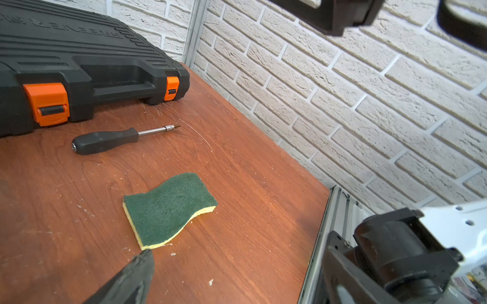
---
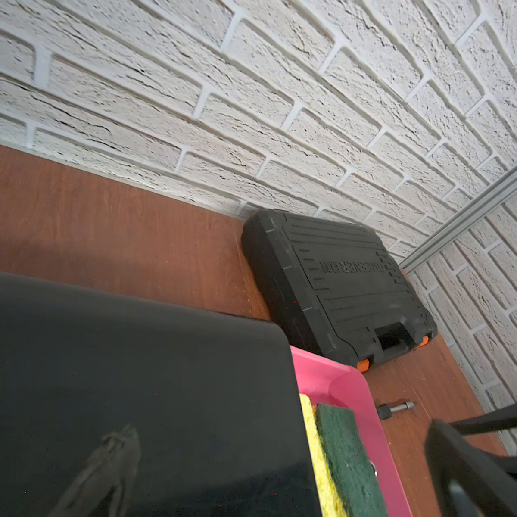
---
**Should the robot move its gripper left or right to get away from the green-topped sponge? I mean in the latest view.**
left

